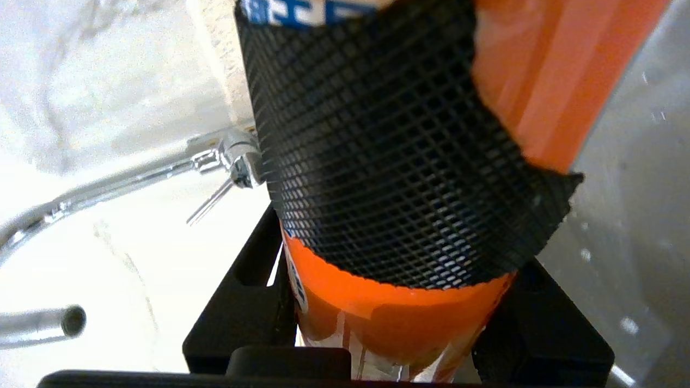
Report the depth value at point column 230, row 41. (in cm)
42.8 centimetres

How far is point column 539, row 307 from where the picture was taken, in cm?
8.3 centimetres

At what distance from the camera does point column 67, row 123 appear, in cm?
40.3 centimetres

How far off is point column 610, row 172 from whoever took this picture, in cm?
32.1 centimetres

